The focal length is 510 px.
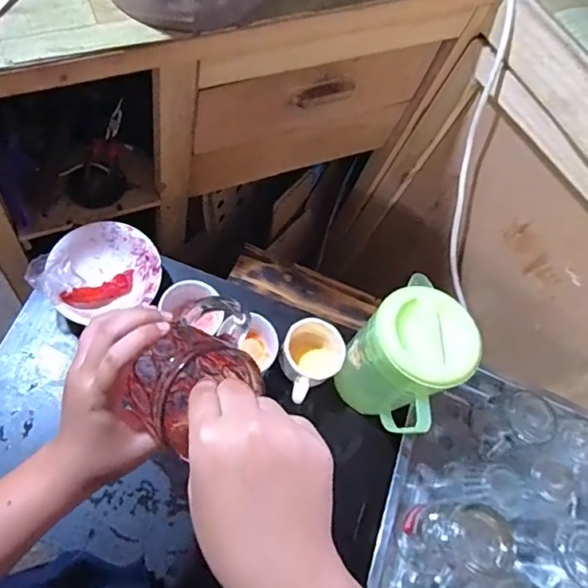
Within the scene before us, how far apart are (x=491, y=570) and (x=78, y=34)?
28.16 inches

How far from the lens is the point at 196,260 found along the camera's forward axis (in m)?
1.05

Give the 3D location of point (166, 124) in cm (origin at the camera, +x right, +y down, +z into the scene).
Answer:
(-17.9, -23.6, 67.5)

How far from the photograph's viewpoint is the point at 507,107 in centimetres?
78.7

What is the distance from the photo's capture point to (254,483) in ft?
0.87

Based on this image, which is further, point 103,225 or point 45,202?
point 45,202

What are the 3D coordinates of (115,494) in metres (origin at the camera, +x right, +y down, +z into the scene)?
(-0.220, 0.242, 0.624)

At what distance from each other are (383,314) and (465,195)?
41.5 cm

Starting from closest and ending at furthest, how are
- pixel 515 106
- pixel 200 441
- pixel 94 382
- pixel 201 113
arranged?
1. pixel 200 441
2. pixel 94 382
3. pixel 201 113
4. pixel 515 106

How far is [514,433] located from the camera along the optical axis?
707 mm

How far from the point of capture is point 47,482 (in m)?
0.36

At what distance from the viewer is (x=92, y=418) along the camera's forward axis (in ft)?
1.15

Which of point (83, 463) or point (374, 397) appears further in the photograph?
point (374, 397)

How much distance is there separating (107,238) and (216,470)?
0.52 metres

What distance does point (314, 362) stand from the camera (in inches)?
27.92

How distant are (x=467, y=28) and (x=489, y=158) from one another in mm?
206

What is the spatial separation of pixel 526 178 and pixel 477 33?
0.23 meters

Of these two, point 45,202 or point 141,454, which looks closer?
point 141,454

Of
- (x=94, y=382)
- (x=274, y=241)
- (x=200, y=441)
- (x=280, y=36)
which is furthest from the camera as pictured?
(x=274, y=241)

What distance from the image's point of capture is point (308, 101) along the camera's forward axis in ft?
2.45

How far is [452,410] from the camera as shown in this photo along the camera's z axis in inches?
29.81

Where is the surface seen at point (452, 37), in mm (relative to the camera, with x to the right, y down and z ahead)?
(231, -385, 782)

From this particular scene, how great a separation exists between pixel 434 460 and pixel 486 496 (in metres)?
0.10
